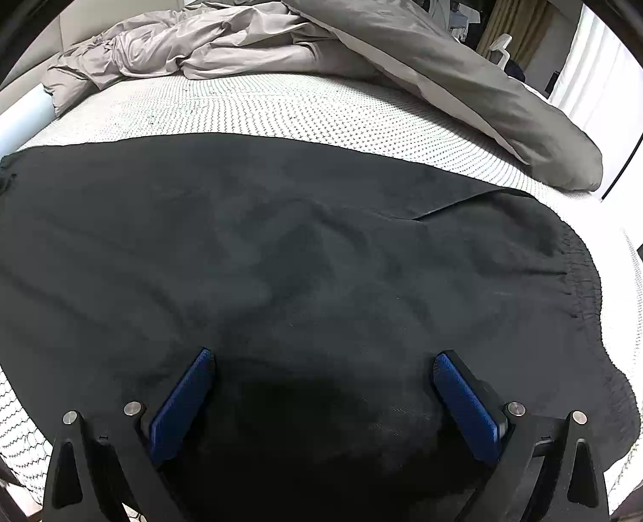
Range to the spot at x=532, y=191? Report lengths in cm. 35.6 cm
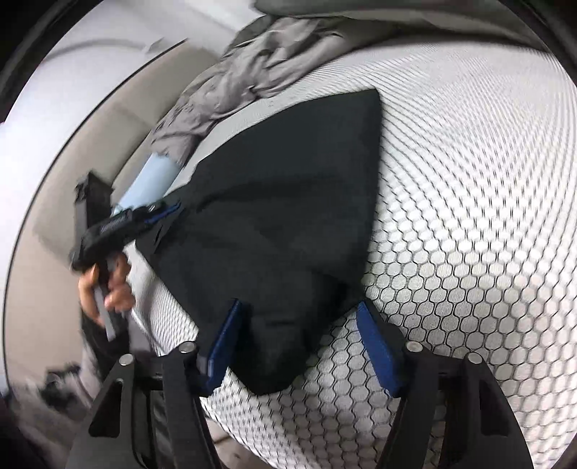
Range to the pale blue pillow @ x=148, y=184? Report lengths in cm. 76.3 cm
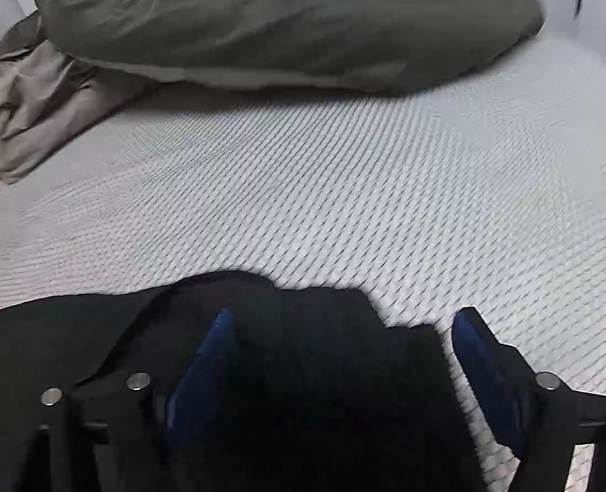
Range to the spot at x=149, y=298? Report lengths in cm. 22.9 cm
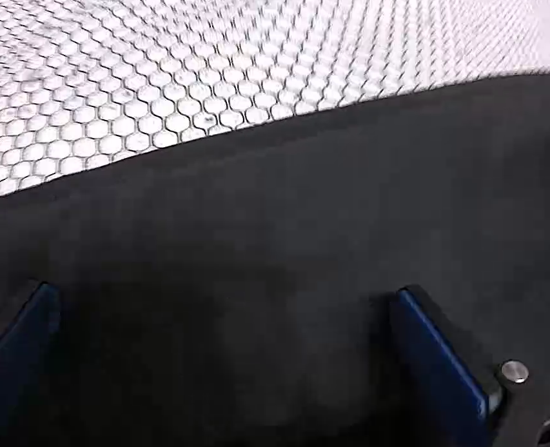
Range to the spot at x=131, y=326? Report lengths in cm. 11.5 cm
